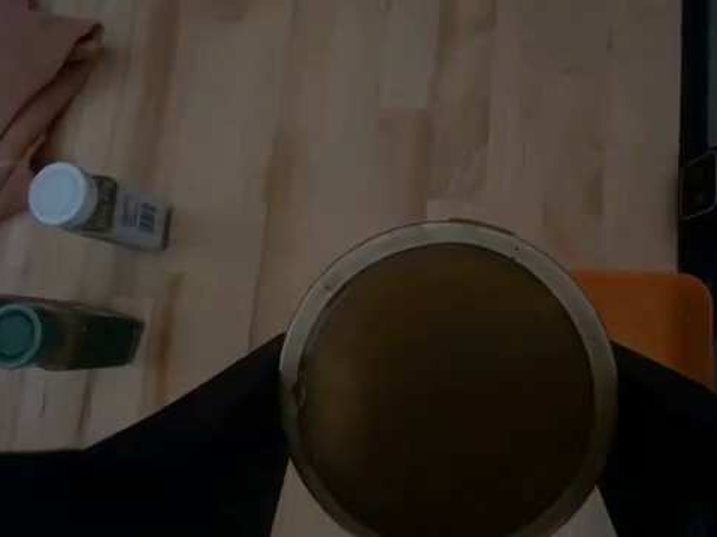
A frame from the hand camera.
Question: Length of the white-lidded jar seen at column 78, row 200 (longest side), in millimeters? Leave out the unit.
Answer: 105

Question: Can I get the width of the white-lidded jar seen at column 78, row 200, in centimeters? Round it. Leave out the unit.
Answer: 4

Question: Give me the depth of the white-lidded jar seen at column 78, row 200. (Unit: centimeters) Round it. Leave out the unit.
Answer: 33

